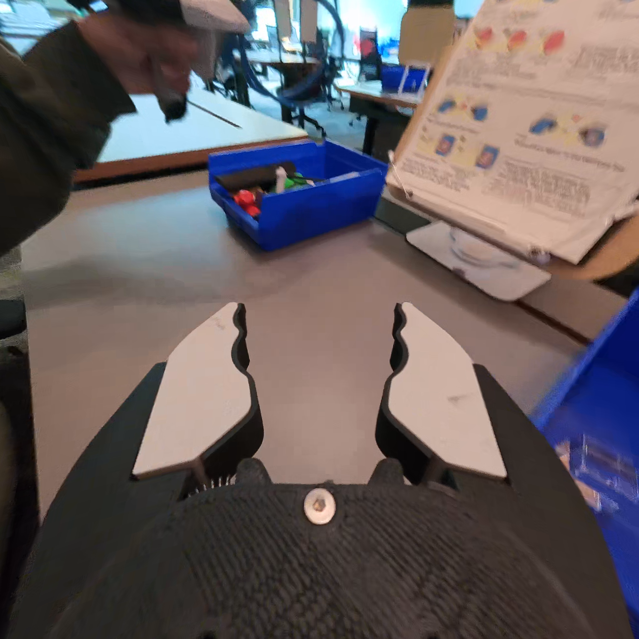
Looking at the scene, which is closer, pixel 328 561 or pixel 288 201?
pixel 328 561

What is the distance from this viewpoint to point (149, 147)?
0.684 meters

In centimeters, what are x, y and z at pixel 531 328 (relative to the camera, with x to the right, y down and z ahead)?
(30.3, 1.3, 38.4)

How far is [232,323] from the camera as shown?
108mm

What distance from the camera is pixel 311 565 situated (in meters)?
0.043

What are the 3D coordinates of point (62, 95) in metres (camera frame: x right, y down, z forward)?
(-0.257, -0.225, 0.268)

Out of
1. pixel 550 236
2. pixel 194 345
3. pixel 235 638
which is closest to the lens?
pixel 235 638

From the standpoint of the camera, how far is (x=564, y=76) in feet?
1.014

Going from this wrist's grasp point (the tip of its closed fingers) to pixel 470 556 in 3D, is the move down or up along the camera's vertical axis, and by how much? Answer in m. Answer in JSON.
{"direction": "down", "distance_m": 0.047}

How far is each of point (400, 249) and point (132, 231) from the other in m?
0.500

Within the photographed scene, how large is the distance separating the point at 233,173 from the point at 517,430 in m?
0.563

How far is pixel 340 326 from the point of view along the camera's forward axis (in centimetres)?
36.5

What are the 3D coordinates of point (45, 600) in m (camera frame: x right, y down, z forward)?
(-0.043, 0.044, 0.042)

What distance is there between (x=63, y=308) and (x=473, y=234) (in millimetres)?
573

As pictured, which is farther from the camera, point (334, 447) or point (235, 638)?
point (334, 447)

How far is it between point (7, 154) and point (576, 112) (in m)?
0.609

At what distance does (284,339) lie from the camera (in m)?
0.344

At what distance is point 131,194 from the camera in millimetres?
599

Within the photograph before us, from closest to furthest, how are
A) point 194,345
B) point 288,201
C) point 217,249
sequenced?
point 194,345
point 288,201
point 217,249

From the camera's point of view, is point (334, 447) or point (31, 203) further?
point (31, 203)

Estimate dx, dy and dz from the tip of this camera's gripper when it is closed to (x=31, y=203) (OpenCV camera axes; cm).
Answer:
(-32.4, -12.2, 15.6)

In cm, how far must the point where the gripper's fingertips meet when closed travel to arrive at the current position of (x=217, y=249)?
39.2

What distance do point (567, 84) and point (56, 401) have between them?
0.656 meters

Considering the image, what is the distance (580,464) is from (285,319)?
0.324 meters

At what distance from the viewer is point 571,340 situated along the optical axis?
37.1cm

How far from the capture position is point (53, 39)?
10.02 inches

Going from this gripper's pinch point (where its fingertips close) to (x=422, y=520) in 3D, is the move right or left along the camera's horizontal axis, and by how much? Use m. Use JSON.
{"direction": "right", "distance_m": 0.018}
